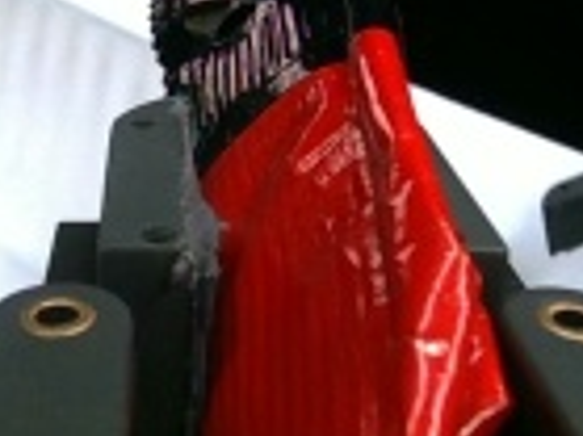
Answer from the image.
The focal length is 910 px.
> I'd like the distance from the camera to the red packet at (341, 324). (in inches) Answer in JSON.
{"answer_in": 3.0}
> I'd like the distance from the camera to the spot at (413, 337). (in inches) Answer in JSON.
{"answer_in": 2.8}
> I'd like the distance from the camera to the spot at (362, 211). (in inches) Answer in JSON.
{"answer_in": 3.2}
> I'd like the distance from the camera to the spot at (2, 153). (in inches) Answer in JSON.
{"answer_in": 12.2}
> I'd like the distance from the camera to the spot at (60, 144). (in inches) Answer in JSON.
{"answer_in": 11.6}
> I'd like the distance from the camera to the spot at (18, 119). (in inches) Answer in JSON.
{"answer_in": 11.8}
